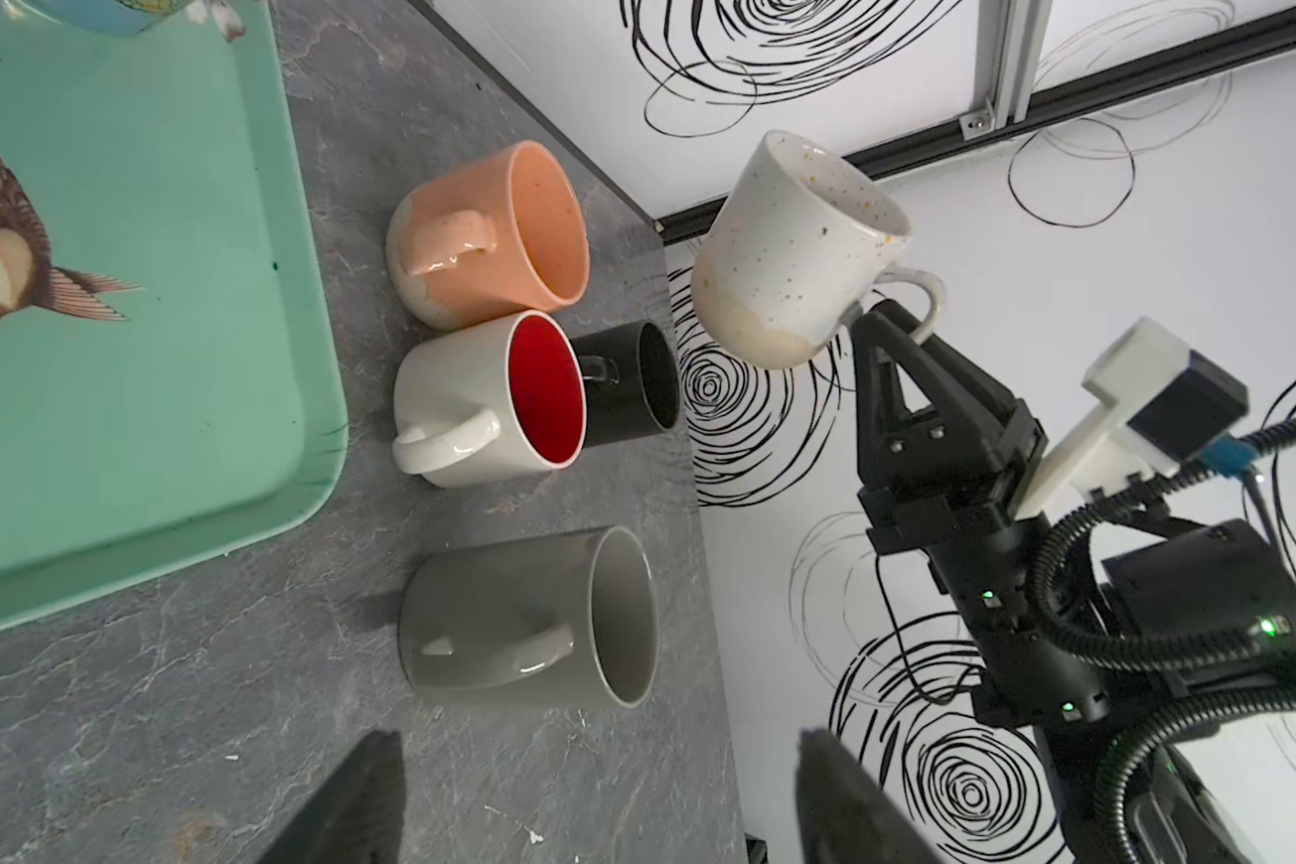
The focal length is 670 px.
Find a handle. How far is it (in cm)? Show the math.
Location: (425, 452)
Endpoints: (393, 455), (500, 428)
Size in pixels = √((500 − 393)² + (455 − 428)²) = 110 px
True size ≈ 5.3 cm
Distance = focal length × true size / size in pixels = 670 × 5.3 / 110 = 32.3 cm
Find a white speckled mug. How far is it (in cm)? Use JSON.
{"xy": [809, 232], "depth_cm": 31.6}
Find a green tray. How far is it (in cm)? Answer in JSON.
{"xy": [107, 452], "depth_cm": 23.4}
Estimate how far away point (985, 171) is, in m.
0.783
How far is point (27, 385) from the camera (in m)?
0.216
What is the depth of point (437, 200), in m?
0.364
